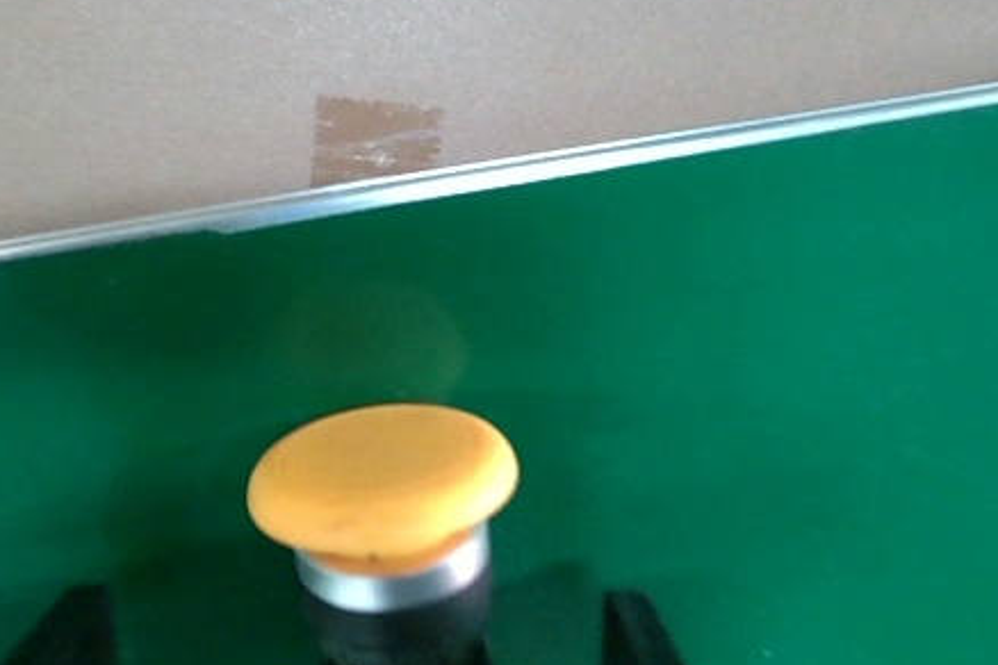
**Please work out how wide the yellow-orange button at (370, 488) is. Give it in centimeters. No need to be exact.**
approx. 4 centimeters

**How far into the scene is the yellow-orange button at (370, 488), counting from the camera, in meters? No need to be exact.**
approx. 0.12 meters

